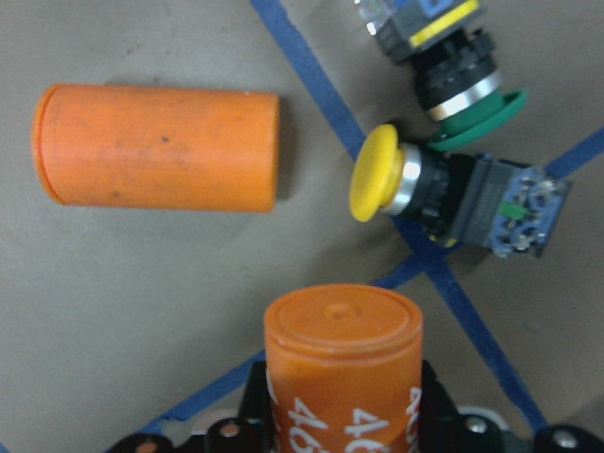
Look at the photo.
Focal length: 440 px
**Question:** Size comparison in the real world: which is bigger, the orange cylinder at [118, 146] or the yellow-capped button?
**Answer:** The orange cylinder.

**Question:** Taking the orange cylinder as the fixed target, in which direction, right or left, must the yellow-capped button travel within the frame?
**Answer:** Left.

